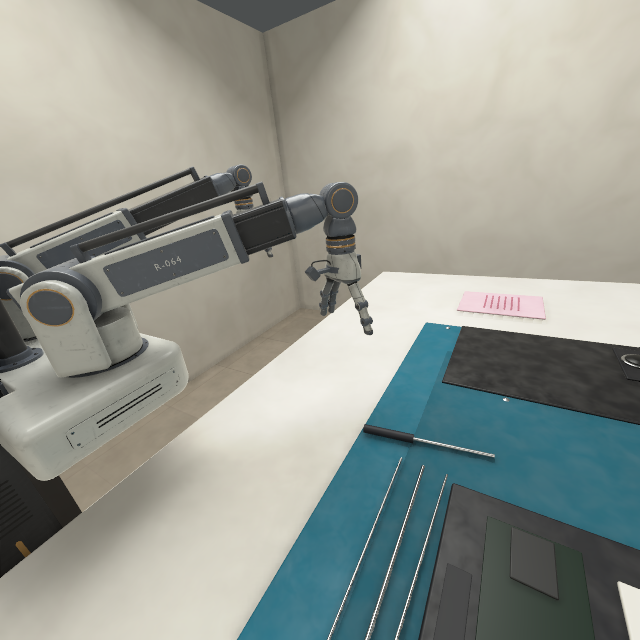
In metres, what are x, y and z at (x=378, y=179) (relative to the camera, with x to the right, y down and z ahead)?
(0.462, -1.110, 2.434)

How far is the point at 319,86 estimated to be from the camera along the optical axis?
7.812 ft

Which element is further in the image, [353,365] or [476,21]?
[476,21]

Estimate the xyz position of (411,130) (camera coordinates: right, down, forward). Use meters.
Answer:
(0.650, -1.347, 2.189)

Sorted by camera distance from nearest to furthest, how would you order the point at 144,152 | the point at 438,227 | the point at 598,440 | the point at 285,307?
the point at 598,440 < the point at 144,152 < the point at 438,227 < the point at 285,307

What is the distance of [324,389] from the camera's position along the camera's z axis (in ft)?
2.686

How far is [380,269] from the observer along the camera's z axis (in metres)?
2.728

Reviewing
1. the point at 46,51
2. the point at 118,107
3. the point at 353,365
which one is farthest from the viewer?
the point at 118,107

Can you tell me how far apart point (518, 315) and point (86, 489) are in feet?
6.671

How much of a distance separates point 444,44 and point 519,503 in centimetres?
250.7

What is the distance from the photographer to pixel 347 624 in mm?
369

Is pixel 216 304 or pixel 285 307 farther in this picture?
pixel 285 307

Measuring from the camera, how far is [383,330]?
3.600ft

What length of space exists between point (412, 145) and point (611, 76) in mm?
1058

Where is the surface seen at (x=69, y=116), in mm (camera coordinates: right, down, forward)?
(-1199, -974, 1474)

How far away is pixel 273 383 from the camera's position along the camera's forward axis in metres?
0.868

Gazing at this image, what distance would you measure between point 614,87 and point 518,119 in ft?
1.412

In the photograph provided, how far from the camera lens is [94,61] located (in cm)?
153.1

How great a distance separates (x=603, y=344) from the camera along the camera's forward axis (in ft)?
2.761

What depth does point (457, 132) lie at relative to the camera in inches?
81.11

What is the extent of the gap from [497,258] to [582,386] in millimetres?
1789

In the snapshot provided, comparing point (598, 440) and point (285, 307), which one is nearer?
point (598, 440)

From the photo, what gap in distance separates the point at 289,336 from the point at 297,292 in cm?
69.1
